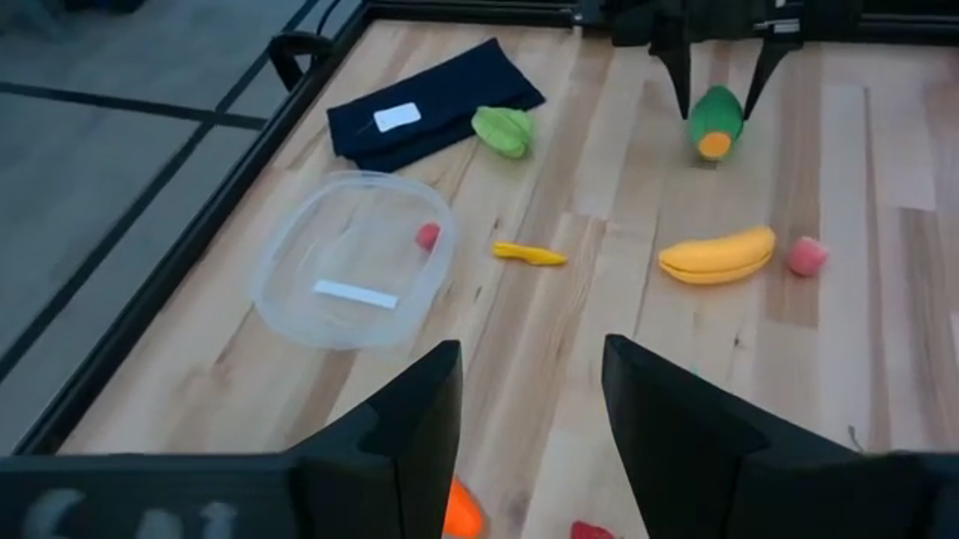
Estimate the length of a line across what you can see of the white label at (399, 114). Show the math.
Real size ≈ 4.9 cm
Edge pixels: (377, 123), (417, 109)
Size in pixels = √((417 − 377)² + (123 − 109)²) = 42 px
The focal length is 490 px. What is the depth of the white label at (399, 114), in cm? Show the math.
Depth = focal length × real size / size in pixels = 490 × 4.9 / 42 = 57.2 cm
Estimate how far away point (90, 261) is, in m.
1.776
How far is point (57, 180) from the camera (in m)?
2.078
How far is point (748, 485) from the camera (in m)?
0.056
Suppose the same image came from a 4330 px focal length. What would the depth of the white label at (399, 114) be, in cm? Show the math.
Depth = focal length × real size / size in pixels = 4330 × 4.9 / 42 = 505.2 cm
